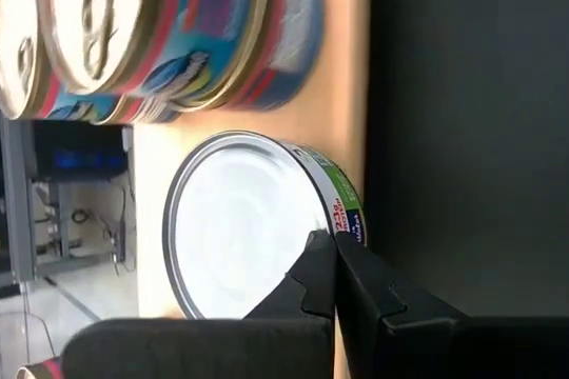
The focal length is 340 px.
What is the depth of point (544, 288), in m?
0.14
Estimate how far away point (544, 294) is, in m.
0.14
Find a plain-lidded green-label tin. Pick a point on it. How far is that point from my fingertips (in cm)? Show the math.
Where the fingertips would meet: pixel (330, 252), depth ≈ 11.0 cm
Plain-lidded green-label tin: pixel (243, 227), depth ≈ 13.5 cm
Ahead = object depth - fingertip depth = 13.5 - 11.0 = 2.5 cm
Right of the fingertips ≈ -3.2 cm
Down from the fingertips ≈ -0.5 cm
Total distance = sqrt(ahead^2 + right^2 + down^2) = sqrt(2.5^2 + (-3.2)^2 + (-0.5)^2) = 4.1 cm
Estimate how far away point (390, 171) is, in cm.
18.4
